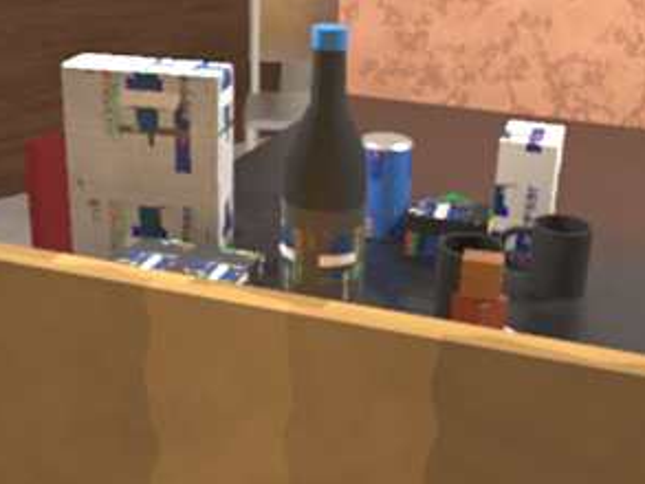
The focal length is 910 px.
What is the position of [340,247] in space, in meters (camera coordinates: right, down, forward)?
(0.016, 0.005, 0.796)

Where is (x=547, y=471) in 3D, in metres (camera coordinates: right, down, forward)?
(0.109, 0.112, 0.443)

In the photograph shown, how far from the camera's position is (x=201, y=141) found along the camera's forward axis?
94.5 cm

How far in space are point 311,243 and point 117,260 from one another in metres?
0.23

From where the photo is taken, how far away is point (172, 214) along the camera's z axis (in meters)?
0.98

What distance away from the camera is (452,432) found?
0.45m

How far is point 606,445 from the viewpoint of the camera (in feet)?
1.40

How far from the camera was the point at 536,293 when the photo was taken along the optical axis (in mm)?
995

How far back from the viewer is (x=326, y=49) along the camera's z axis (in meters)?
0.75

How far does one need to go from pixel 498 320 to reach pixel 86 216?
0.46m

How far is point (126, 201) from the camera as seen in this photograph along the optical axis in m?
0.98

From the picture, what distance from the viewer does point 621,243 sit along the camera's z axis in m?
1.15

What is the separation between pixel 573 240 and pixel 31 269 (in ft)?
2.04

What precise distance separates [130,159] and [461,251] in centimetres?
35.7

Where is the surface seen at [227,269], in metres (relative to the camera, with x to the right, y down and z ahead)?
(-0.093, 0.027, 0.912)

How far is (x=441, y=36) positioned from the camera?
5.834 ft
